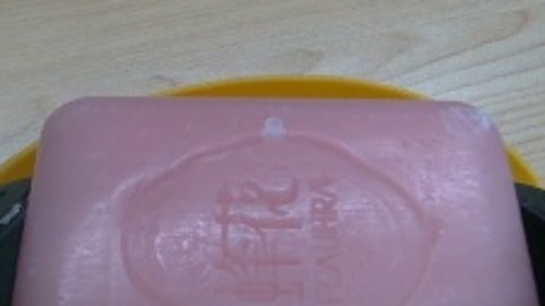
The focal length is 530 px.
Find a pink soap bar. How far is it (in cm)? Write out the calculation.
Position in the image: (273, 292)
Opposite edges: (21, 268), (530, 273)
Size in pixels = sqrt((530 - 21)**2 + (273 - 268)**2) = 509 px
True size ~ 7.5 cm
Depth = focal length * true size / size in pixels = 530 * 7.5 / 509 = 7.8 cm
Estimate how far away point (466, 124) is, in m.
0.084
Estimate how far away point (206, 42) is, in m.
0.181
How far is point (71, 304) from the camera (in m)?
0.073
